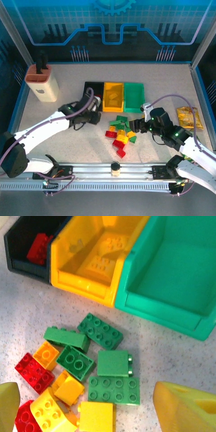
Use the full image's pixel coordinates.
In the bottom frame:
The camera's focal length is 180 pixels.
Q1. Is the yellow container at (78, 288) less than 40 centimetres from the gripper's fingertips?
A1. yes

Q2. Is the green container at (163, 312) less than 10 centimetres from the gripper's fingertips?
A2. no

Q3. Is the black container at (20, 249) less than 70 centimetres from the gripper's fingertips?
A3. yes

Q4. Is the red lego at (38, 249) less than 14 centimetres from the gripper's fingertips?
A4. no

